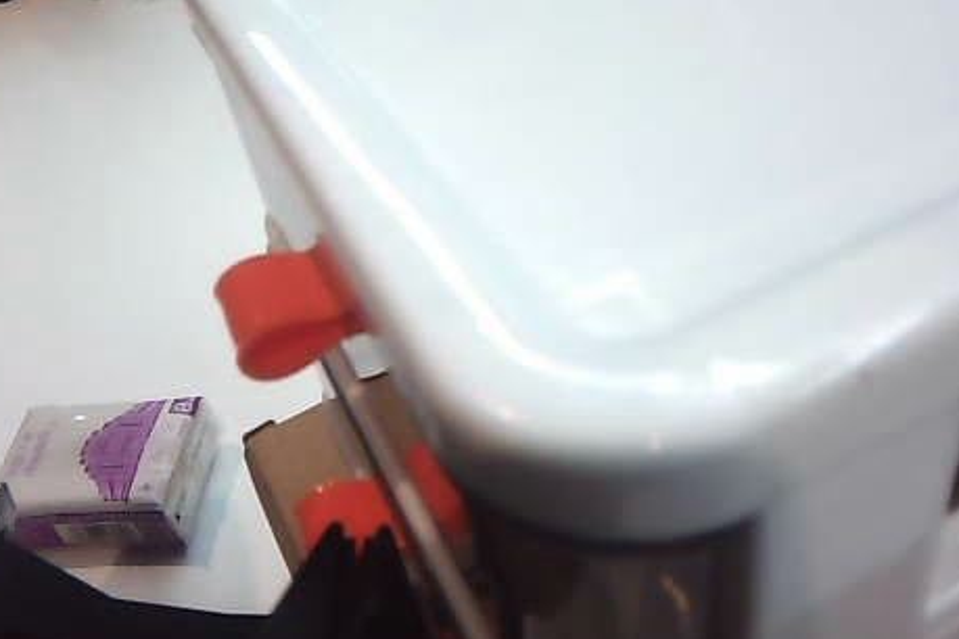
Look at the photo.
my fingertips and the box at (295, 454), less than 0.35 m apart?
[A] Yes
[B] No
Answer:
A
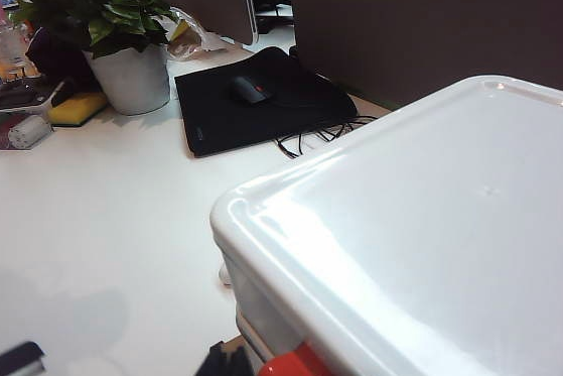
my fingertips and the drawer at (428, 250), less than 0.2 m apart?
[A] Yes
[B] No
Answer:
A
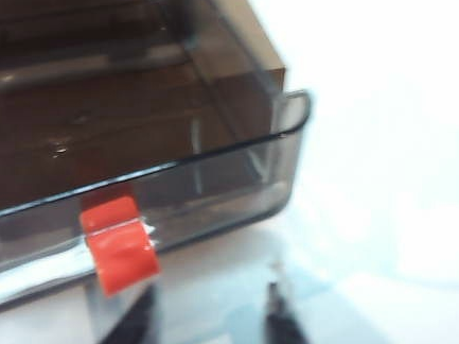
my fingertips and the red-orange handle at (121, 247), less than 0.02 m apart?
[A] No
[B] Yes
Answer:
A
